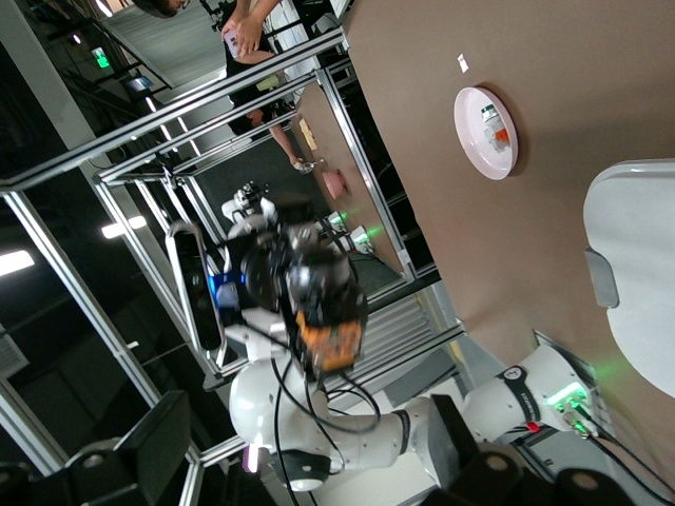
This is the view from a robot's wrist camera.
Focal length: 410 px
Distance of the plate @ (480, 131) from the lens? [meters] That's 0.79 m.
Which one's nearer, the surface at (649, 155) or the box @ (633, 264)? I'd say the box @ (633, 264).
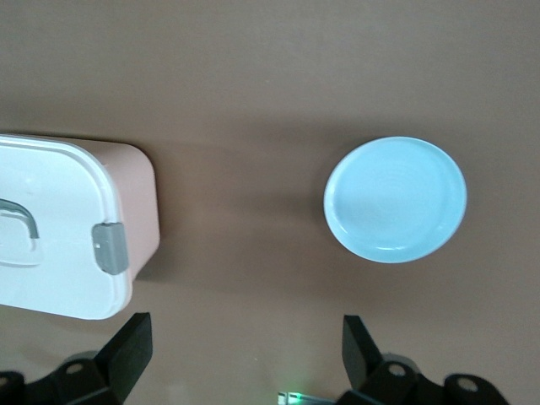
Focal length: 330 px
Distance of the surface at (200, 179) from the lens? [meters] That's 0.50 m.
Which one's nearer, the surface at (170, 198) or the surface at (494, 162)? I'd say the surface at (494, 162).
